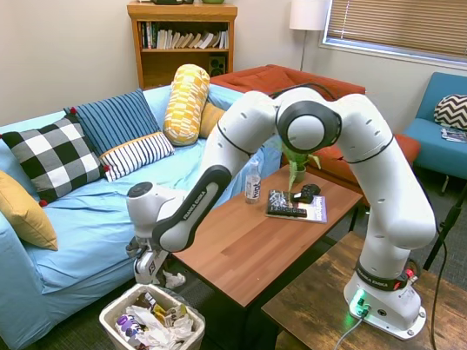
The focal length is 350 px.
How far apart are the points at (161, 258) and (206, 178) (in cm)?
34.4
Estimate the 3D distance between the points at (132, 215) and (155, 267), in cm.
17.1
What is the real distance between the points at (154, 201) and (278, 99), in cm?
38.4
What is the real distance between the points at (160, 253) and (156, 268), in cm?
4.5
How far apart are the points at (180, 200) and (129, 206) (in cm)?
12.9
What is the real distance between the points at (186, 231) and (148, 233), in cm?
15.0
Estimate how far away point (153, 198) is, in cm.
86.2
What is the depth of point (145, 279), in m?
0.917
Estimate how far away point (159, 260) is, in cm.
97.9
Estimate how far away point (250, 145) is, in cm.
75.9
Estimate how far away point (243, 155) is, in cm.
77.2
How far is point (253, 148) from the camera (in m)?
0.769
